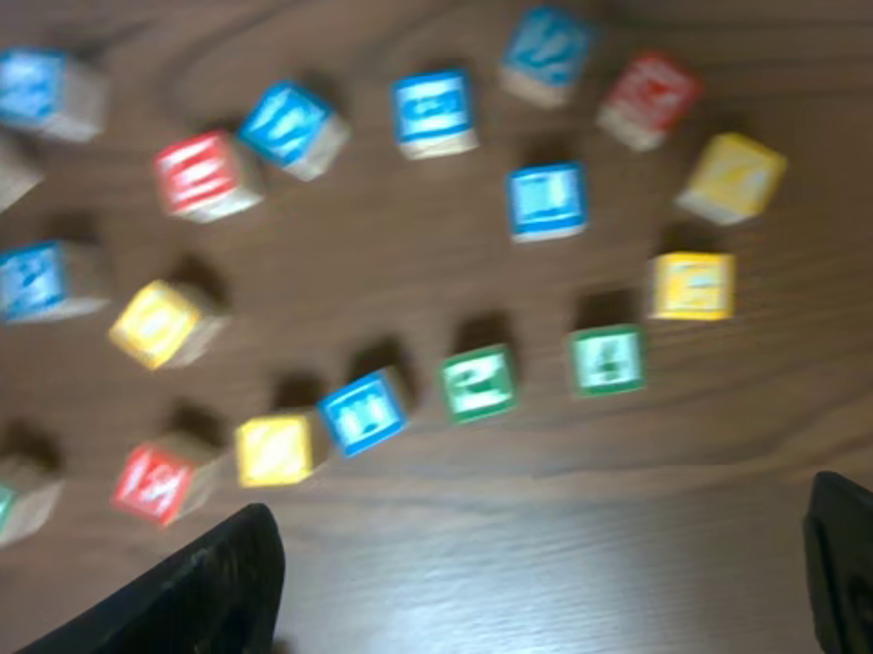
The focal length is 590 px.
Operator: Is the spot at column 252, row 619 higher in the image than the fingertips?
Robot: No
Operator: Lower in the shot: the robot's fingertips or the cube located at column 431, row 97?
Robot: The robot's fingertips
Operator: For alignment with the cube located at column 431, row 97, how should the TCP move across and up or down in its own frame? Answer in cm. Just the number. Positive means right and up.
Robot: (-4.5, 5.3)
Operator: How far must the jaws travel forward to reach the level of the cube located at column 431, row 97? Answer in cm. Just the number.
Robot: 22.4
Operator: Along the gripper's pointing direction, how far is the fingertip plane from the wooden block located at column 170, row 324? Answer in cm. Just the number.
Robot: 18.1
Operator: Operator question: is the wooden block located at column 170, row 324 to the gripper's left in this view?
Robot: Yes
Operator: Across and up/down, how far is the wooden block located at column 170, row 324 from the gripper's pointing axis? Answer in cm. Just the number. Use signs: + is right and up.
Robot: (-17.0, -4.5)
